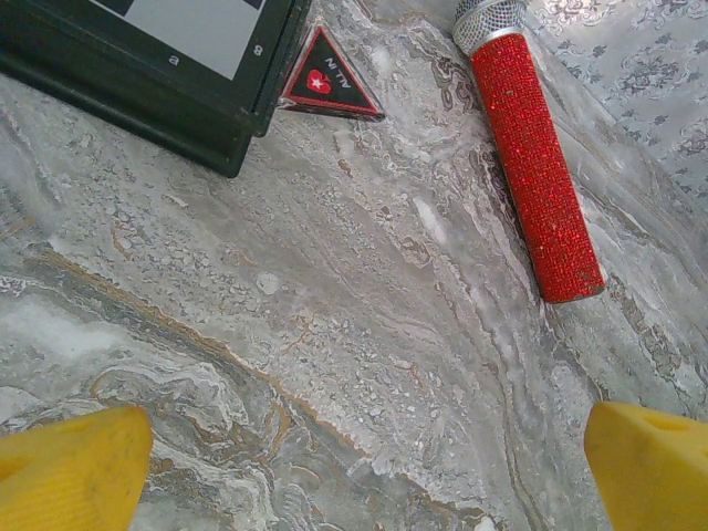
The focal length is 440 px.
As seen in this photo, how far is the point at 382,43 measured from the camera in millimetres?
285

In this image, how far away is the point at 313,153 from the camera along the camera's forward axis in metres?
0.23

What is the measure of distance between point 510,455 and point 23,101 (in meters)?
0.30

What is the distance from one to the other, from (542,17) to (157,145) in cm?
40.3

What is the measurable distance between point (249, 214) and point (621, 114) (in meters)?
0.47

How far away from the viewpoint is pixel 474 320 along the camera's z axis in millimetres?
267

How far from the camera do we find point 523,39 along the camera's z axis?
297mm

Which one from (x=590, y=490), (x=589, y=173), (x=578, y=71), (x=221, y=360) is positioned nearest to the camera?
(x=221, y=360)

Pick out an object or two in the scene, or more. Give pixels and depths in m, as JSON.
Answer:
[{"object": "red glitter tube", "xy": [534, 166], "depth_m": 0.292}]

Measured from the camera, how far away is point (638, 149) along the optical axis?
1.517 feet

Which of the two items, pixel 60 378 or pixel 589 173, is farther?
pixel 589 173

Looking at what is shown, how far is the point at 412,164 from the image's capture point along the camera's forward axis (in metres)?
0.27

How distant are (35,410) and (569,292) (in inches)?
11.25

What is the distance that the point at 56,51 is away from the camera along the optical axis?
0.15 meters

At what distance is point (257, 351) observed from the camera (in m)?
0.19

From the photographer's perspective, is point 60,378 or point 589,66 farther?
point 589,66

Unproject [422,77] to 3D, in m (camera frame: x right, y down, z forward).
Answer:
(0.043, -0.130, 0.298)

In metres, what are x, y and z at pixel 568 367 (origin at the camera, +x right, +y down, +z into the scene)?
(0.147, 0.072, 0.305)
